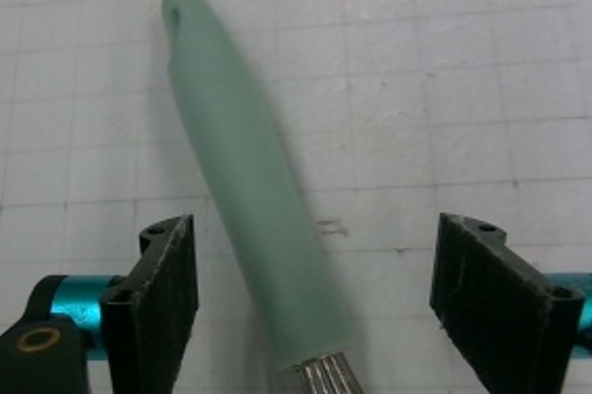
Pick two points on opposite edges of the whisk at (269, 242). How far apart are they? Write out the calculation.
Real span ≈ 2.2 cm
Opposite edges: (236, 256), (314, 225)
Span in the image = sqrt((314 - 236)^2 + (256 - 225)^2) = 84 px
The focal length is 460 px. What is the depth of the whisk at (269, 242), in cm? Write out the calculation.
Distance from the camera = focal length * real span / span in the image = 460 * 2.2 / 84 = 12.0 cm
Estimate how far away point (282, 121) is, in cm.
14.8
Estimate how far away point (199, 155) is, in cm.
13.2
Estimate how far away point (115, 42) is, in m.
0.162
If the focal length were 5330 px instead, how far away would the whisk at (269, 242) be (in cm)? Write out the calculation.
Distance from the camera = focal length * real span / span in the image = 5330 * 2.2 / 84 = 139.6 cm
